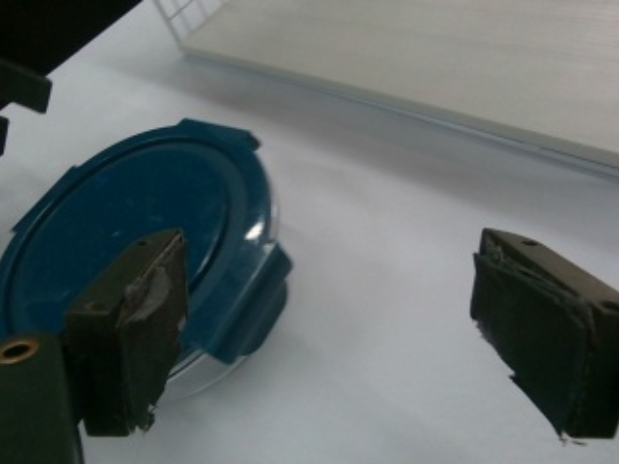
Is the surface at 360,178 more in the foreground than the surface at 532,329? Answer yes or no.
No.

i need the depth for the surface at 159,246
3.6 in.

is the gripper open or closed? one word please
open

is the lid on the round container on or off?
it's on

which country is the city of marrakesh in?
marrakesh is in morocco.

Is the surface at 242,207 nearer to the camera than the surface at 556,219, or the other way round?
The surface at 242,207.

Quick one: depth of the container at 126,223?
7.8 in.

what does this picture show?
a robot gripper with dark, worn fingers is over a white surface next to a round clear container with a blue clip-on lid, with a pale board behind.

